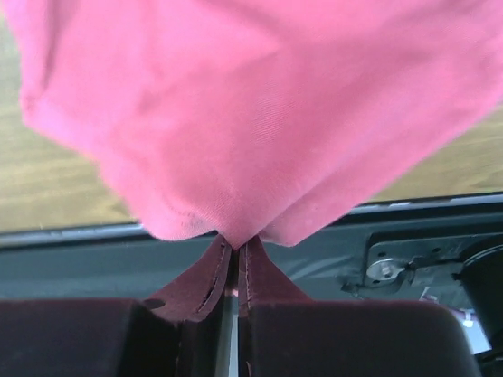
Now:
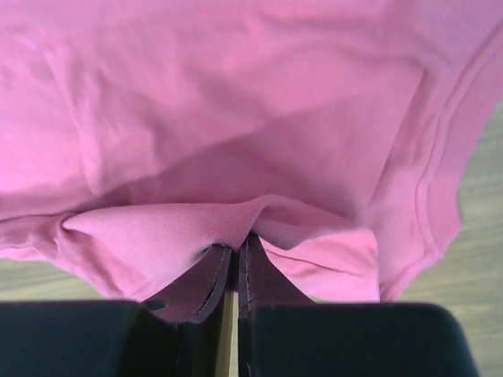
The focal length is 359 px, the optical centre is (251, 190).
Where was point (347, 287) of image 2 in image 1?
out of view
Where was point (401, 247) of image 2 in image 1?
out of view
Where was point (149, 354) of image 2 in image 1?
on the gripper
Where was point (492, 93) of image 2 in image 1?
out of view
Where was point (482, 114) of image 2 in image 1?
out of view
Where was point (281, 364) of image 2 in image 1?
on the gripper
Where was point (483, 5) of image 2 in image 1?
out of view
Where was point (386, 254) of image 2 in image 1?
out of view
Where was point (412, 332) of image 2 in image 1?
on the gripper
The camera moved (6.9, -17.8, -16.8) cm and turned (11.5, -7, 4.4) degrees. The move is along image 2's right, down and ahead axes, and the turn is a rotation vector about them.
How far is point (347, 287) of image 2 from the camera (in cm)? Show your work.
Same point in image 1: out of view, so can't triangulate
Depth ≈ 24.6 cm
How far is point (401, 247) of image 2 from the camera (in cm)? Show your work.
Same point in image 1: out of view, so can't triangulate
Depth ≈ 25.1 cm
